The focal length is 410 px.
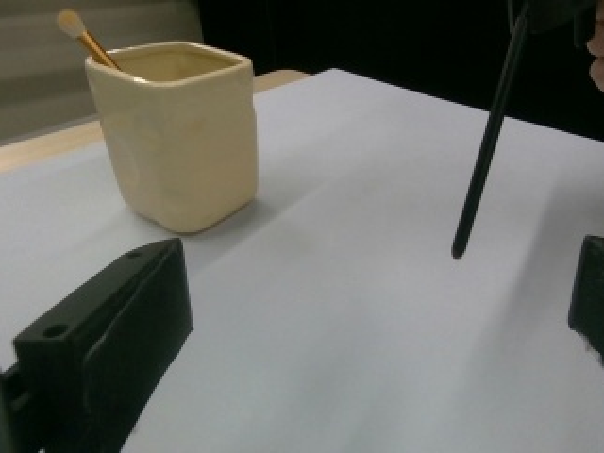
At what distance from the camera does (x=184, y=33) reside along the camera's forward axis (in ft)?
5.36

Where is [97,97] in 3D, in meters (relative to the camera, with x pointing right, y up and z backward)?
(-0.126, 0.080, -0.265)

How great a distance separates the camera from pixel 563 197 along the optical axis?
1.171 feet

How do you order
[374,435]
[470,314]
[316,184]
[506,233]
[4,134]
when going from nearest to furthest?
1. [374,435]
2. [470,314]
3. [506,233]
4. [316,184]
5. [4,134]

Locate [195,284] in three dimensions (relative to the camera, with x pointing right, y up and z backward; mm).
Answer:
(-66, -36, -263)

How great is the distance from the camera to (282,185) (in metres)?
0.36

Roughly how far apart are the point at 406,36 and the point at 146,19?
1003 millimetres

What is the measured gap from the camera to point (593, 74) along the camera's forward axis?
0.24 m

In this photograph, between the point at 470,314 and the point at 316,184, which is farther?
the point at 316,184

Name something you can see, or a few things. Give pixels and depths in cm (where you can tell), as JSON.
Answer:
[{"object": "cream cup", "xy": [178, 133], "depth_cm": 24.9}, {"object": "black stick", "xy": [489, 142]}]

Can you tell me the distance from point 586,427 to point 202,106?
0.27 meters

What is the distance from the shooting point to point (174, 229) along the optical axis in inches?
11.53

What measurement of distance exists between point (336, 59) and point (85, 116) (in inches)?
35.33

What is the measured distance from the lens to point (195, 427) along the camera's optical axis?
190 millimetres

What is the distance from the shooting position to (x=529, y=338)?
0.23 m

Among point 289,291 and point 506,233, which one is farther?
point 506,233

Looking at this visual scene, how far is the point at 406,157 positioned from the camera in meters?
0.41

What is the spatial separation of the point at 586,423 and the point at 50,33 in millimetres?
1575
